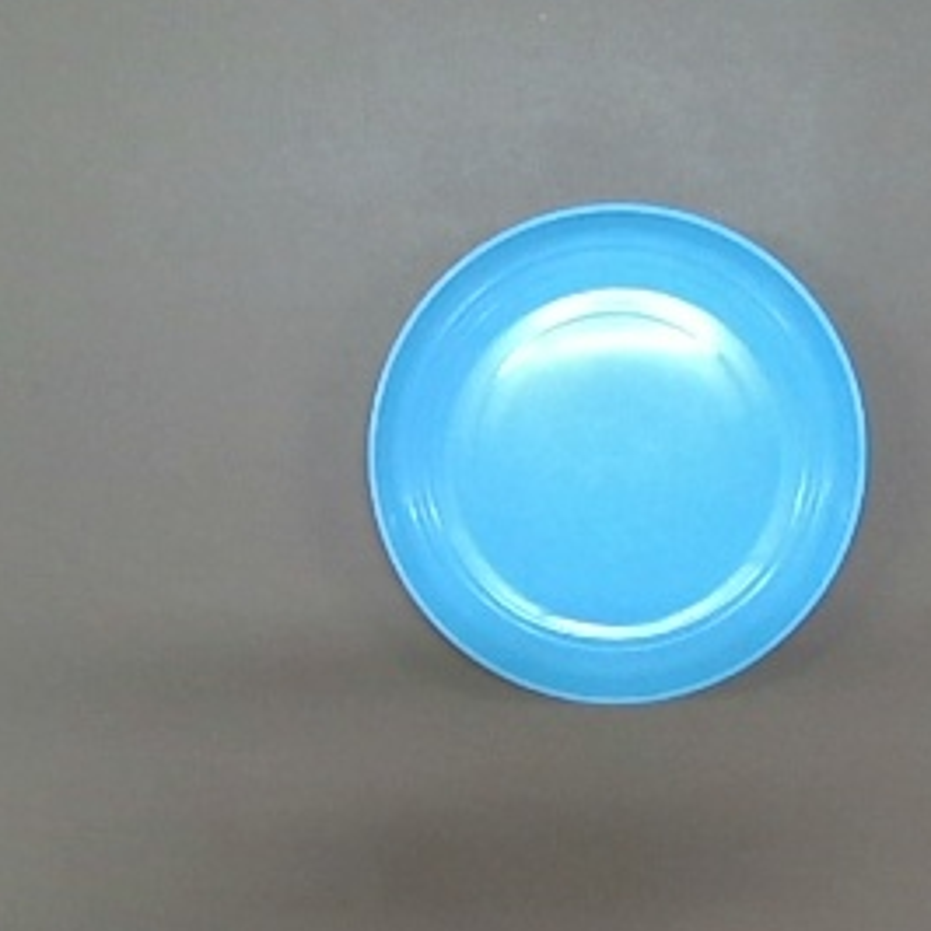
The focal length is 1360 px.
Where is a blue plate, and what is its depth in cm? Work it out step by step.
Pixel: (614, 425)
Edges: (441, 630), (792, 278)
Apparent size = √((792 − 441)² + (630 − 278)²) = 497 px
Actual size ≈ 19.6 cm
Distance from the camera = focal length × actual size ÷ apparent size = 1360 × 19.6 ÷ 497 = 53.6 cm
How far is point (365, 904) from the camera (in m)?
0.591
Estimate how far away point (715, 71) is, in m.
0.531
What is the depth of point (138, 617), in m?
0.566
